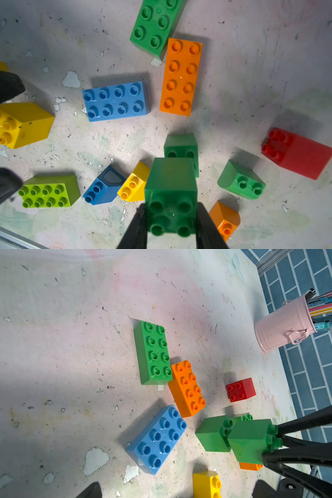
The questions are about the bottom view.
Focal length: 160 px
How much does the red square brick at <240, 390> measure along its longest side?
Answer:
47 mm
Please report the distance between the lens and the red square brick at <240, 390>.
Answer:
270 mm
